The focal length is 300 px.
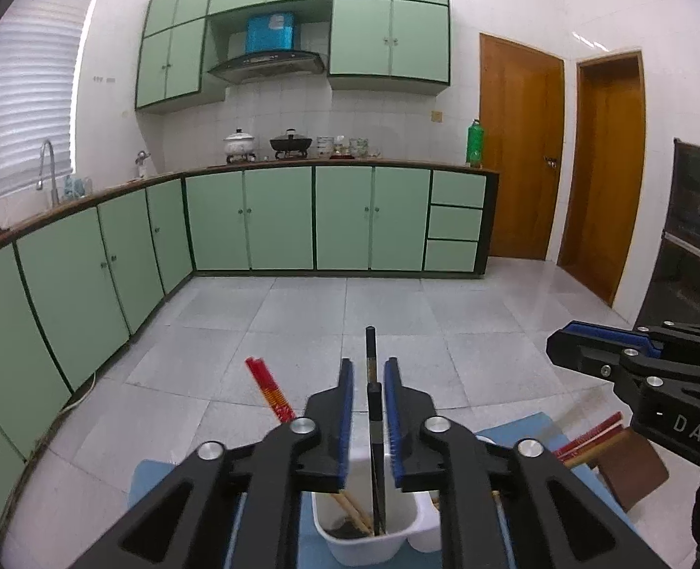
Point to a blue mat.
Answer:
[319,565]

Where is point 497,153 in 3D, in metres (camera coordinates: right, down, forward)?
(1.195, -1.086, 2.108)

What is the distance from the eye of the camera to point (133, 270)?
1.309m

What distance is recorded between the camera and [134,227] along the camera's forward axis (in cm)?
130.2

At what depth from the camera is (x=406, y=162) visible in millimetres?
1729

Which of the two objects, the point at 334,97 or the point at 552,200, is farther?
the point at 552,200

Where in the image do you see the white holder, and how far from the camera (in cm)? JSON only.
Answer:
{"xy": [368, 541], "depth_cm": 13.9}

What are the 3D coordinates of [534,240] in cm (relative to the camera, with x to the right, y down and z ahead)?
(170.8, -41.3, 241.5)

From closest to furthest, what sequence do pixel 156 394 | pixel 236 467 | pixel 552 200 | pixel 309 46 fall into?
pixel 236 467 → pixel 156 394 → pixel 309 46 → pixel 552 200

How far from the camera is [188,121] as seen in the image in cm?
205.0

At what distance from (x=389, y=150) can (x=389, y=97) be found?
0.440 m

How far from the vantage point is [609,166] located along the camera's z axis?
1.645m

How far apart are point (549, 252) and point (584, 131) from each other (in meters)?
1.235

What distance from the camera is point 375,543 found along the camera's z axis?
0.139 m

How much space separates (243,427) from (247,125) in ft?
7.090

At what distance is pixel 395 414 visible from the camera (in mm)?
86

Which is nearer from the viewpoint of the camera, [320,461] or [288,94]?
[320,461]

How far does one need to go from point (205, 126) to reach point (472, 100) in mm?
2186

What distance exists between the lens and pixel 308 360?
4.180 ft
